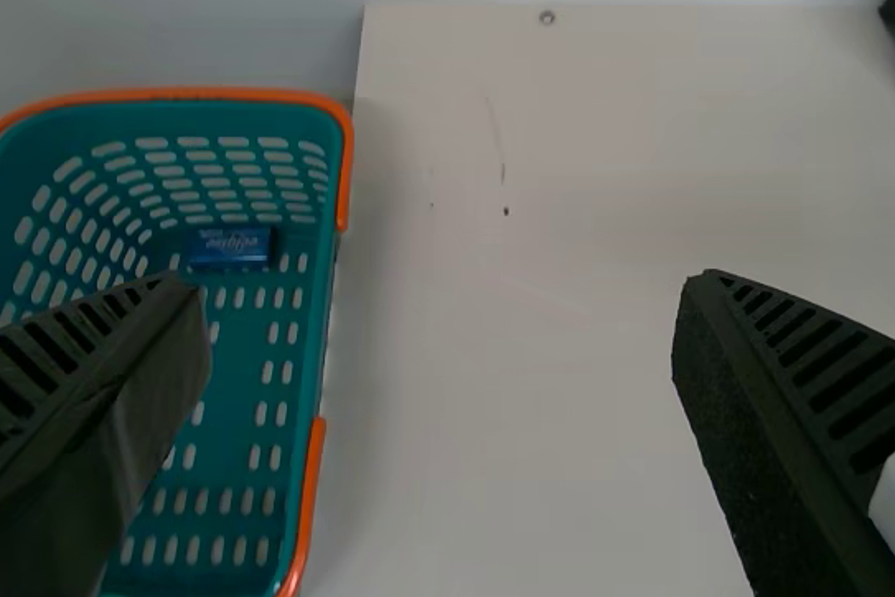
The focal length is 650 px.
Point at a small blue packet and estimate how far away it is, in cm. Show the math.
Location: (224, 246)
Opposite edges: (187, 247), (271, 247)
Size in the image = 271 - 187 = 84 px
Actual size ≈ 8.3 cm
Depth = focal length × actual size / size in the image = 650 × 8.3 / 84 = 64.2 cm
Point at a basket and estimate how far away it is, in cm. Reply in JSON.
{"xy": [84, 192], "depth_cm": 53.2}
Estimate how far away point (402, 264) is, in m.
0.481
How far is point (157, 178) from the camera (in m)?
0.565
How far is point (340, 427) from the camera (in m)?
0.426
